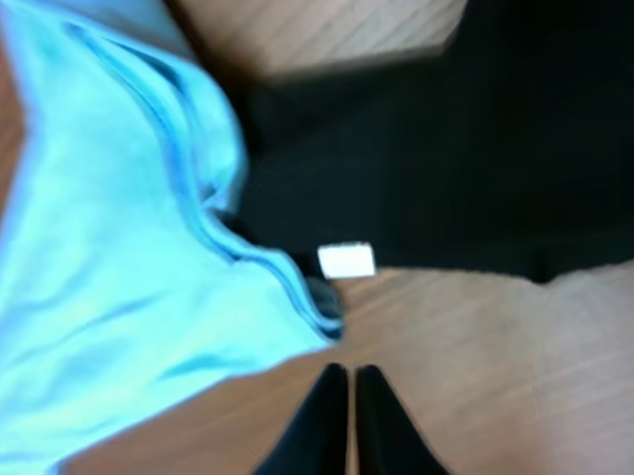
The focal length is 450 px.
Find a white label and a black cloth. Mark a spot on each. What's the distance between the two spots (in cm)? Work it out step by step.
White label: at (346, 258), depth ~ 24.1 cm
Black cloth: at (528, 155), depth ~ 19.5 cm
Gap in the image plane ~ 9.3 cm
Depth gap = 24.1 - 19.5 = 4.6 cm
Total distance = sqrt(gap in the image plane**2 + depth gap**2) = sqrt(9.3**2 + 4.6**2) = 10.4 cm
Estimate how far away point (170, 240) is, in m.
0.257
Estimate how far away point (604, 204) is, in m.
0.195
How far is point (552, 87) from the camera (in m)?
0.184
